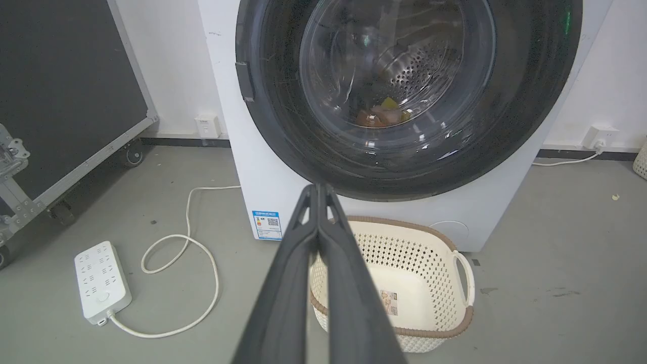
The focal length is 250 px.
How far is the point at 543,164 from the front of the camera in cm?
100.2

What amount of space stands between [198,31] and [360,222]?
2.970ft

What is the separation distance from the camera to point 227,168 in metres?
1.054

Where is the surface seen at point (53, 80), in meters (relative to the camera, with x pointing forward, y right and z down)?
(0.683, -0.793, -0.285)

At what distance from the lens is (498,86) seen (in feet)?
1.240

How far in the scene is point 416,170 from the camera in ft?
1.541

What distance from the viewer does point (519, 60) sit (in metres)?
0.350

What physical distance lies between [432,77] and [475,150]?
150 mm

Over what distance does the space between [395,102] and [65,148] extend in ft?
3.199

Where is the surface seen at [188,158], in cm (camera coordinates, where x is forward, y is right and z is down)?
(113.0, -61.3, -8.1)

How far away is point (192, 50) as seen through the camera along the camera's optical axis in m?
0.951

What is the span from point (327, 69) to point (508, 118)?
31.2 centimetres

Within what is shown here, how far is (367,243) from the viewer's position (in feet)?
2.061

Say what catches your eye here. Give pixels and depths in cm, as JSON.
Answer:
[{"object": "door", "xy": [283, 127], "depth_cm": 45.0}, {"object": "black wheeled case", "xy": [65, 101], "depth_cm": 72.5}]

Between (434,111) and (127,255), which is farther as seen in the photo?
(127,255)

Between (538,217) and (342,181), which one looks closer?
(342,181)

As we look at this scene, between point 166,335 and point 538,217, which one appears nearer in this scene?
point 166,335

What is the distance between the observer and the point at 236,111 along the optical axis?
469 mm
